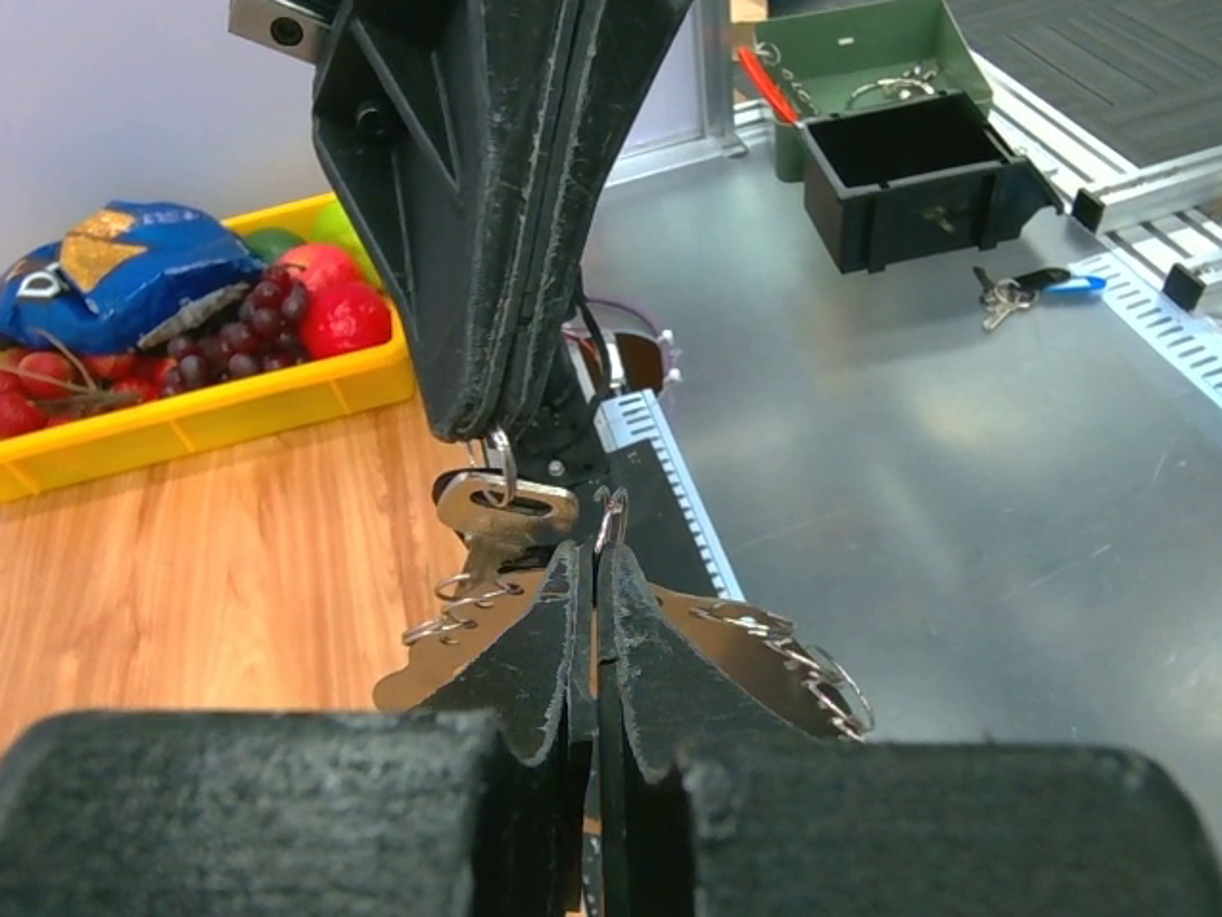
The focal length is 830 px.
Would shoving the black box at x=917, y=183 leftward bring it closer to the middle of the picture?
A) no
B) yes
B
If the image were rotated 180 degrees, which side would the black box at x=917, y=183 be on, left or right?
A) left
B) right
A
